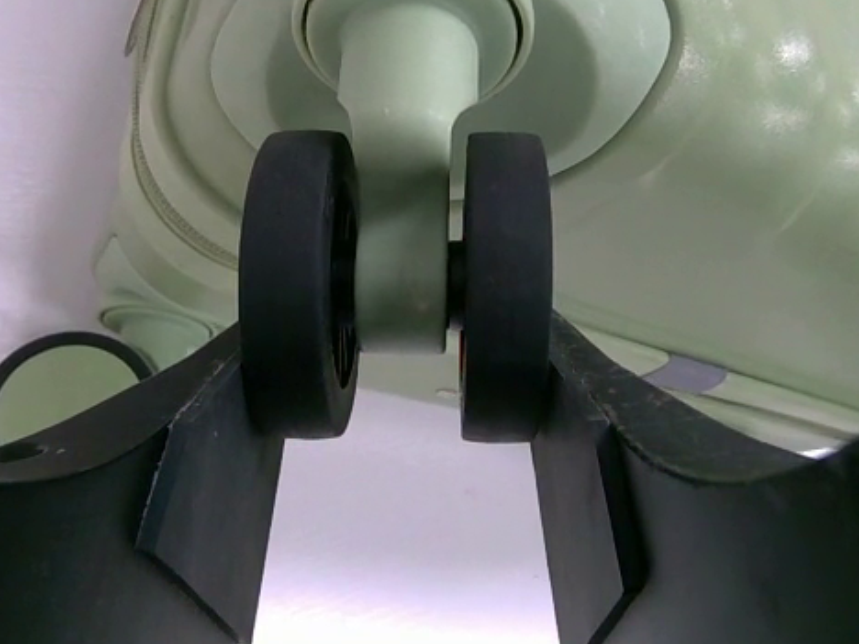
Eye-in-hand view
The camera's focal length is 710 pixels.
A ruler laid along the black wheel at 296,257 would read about 49 mm.
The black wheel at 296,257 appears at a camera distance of 106 mm.
